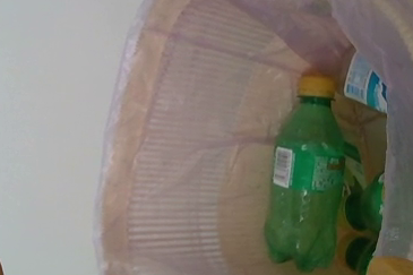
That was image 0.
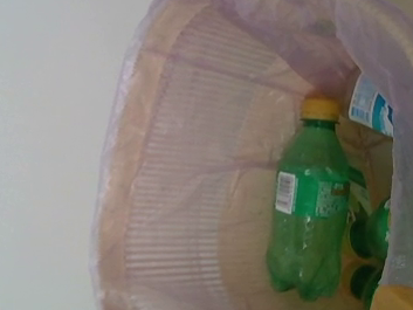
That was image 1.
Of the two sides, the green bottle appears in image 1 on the right.
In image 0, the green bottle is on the right.
